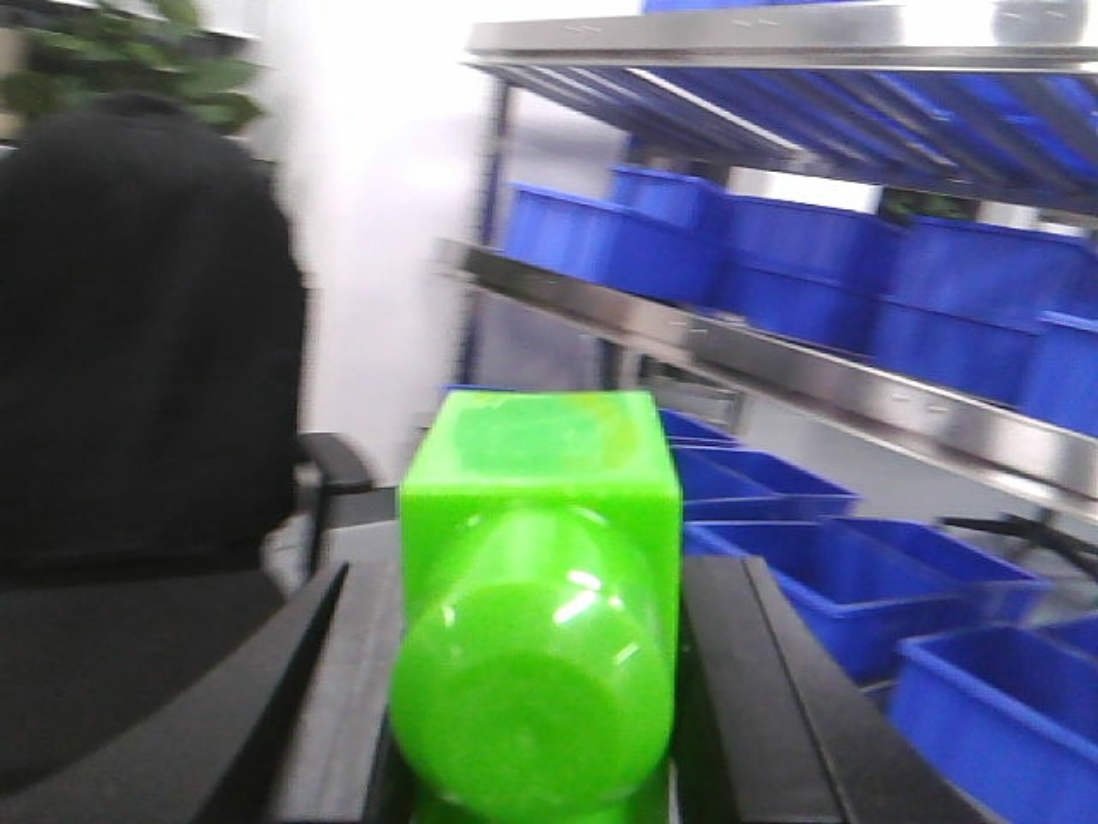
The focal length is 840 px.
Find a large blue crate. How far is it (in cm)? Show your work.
Position in the image: (608, 244)
Opposite edges: (604, 284), (623, 207)
Apparent size = √((623 - 604)² + (284 - 207)²) = 79 px
True size ≈ 16.4 cm
Depth = focal length × true size / apparent size = 840 × 16.4 / 79 = 174.4 cm
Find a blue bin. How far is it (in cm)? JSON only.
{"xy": [997, 702], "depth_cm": 122.6}
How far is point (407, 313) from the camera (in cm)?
230.1
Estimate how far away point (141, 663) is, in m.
1.096
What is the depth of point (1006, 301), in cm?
147.2
